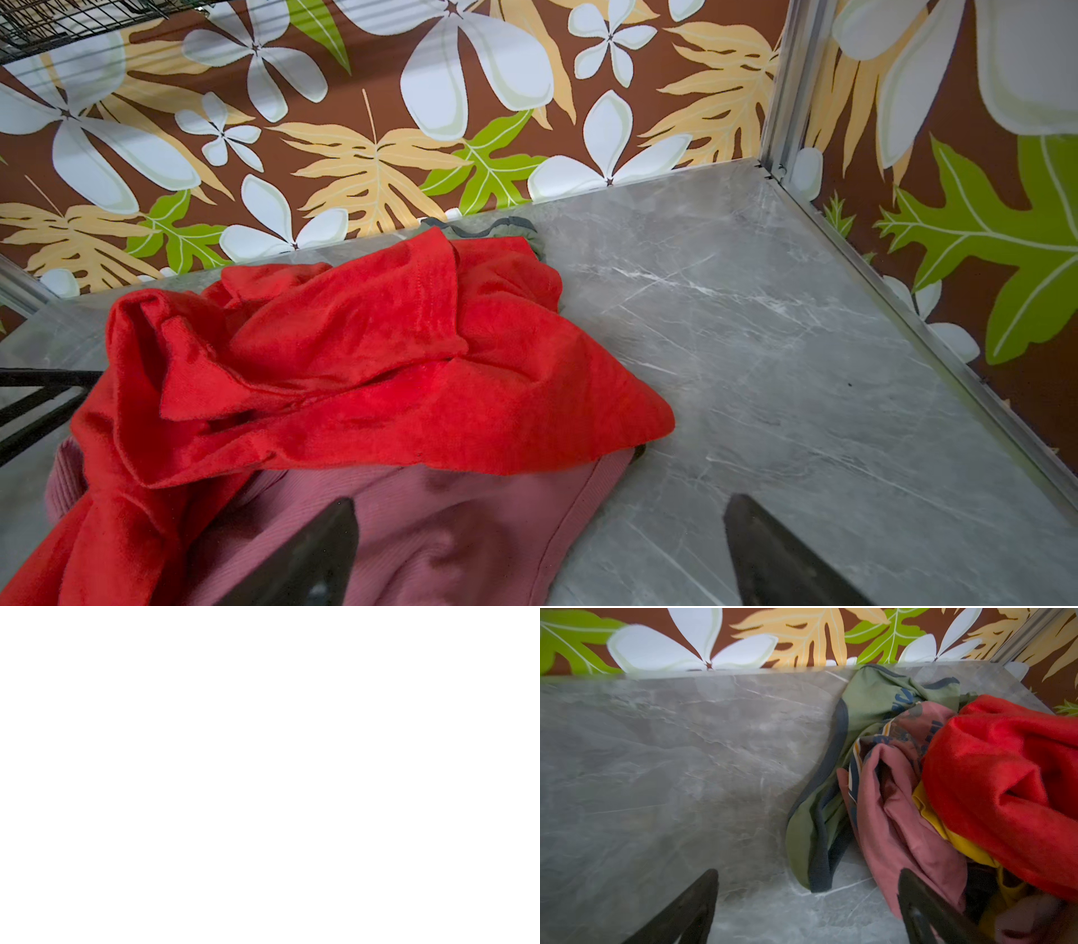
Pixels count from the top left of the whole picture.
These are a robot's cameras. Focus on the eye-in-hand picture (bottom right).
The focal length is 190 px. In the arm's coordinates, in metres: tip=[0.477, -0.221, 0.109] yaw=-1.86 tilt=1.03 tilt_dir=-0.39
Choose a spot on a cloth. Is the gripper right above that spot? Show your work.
Cloth: pixel (868, 701)
Going straight down, the gripper lands at: (788, 891)
Gap right in the picture ~ 0.110 m
Gap up in the picture ~ 0.235 m
Picture right, in the arm's axes = (cos(yaw), sin(yaw)) = (cos(-1.86), sin(-1.86)) = (-0.285, -0.958)
Picture up, in the arm's axes = (-sin(yaw), cos(yaw)) = (0.958, -0.285)
Move = gap right * picture right + gap up * picture up = 0.110 * (-0.285, -0.958) + 0.235 * (0.958, -0.285) = (0.194, -0.172) m
New position = tip + move = (0.477, -0.221) + (0.194, -0.172) = (0.671, -0.393) m
Distance to move = sqrt(0.194**2 + (-0.172)**2) = 0.259 m
Lined up (within 0.02 m)? 0.259 >= 0.02, so no
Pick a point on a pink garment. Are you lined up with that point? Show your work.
Pink garment: pixel (903, 811)
Going straight down, the gripper lands at: (788, 891)
Gap right in the picture ~ 0.086 m
Gap up in the picture ~ 0.051 m
Picture right, in the arm's axes = (cos(yaw), sin(yaw)) = (cos(-1.86), sin(-1.86)) = (-0.285, -0.958)
Picture up, in the arm's axes = (-sin(yaw), cos(yaw)) = (0.958, -0.285)
Move = gap right * picture right + gap up * picture up = 0.086 * (-0.285, -0.958) + 0.051 * (0.958, -0.285) = (0.024, -0.097) m
New position = tip + move = (0.477, -0.221) + (0.024, -0.097) = (0.501, -0.318) m
Distance to move = sqrt(0.024**2 + (-0.097)**2) = 0.100 m
Lined up (within 0.02 m)? 0.100 >= 0.02, so no
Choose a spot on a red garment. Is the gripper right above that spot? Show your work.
Red garment: pixel (1006, 782)
Going straight down, the gripper lands at: (788, 891)
Gap right in the picture ~ 0.099 m
Gap up in the picture ~ 0.041 m
Picture right, in the arm's axes = (cos(yaw), sin(yaw)) = (cos(-1.86), sin(-1.86)) = (-0.285, -0.958)
Picture up, in the arm's axes = (-sin(yaw), cos(yaw)) = (0.958, -0.285)
Move = gap right * picture right + gap up * picture up = 0.099 * (-0.285, -0.958) + 0.041 * (0.958, -0.285) = (0.011, -0.107) m
New position = tip + move = (0.477, -0.221) + (0.011, -0.107) = (0.488, -0.328) m
Distance to move = sqrt(0.011**2 + (-0.107)**2) = 0.108 m
Lined up (within 0.02 m)? 0.108 >= 0.02, so no
